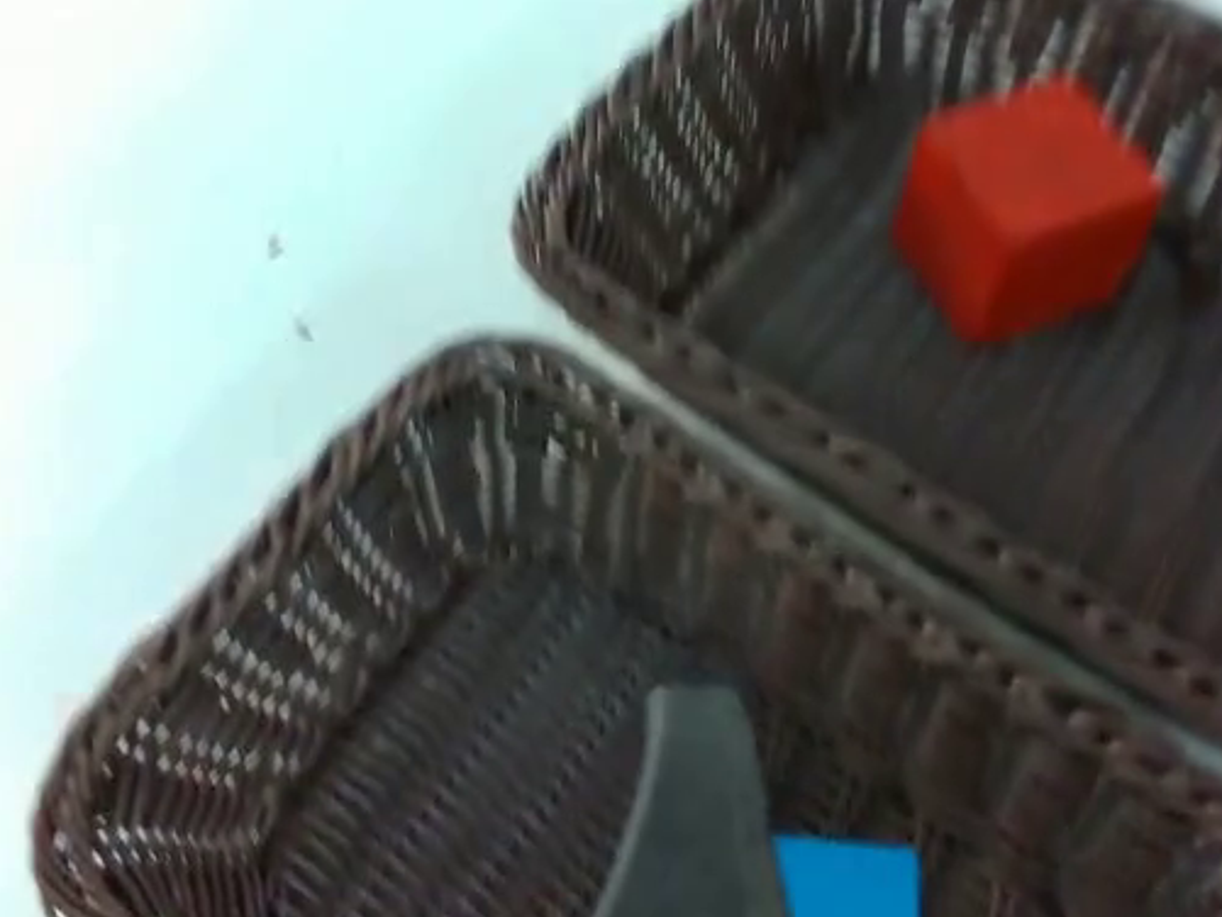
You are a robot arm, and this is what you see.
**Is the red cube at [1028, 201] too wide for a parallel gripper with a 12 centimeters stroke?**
No.

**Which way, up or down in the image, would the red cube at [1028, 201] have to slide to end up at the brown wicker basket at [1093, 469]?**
Down.

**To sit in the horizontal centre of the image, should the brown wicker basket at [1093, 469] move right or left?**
Left.

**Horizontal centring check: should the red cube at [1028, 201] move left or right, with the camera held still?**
Left.

